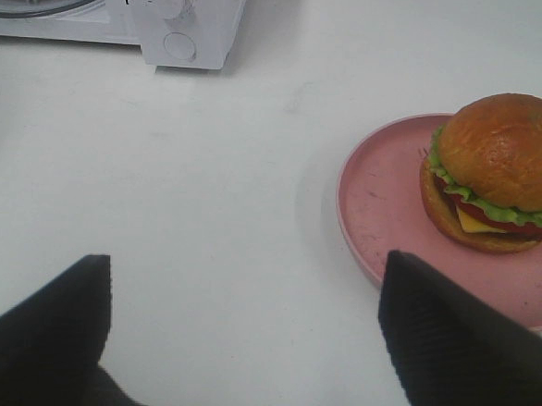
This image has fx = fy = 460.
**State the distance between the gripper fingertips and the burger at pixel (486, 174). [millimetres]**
It's 255 mm.

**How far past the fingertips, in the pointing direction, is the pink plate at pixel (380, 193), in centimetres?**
27.3 cm or so.

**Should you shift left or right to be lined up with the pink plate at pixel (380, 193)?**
Going by the photo, right.

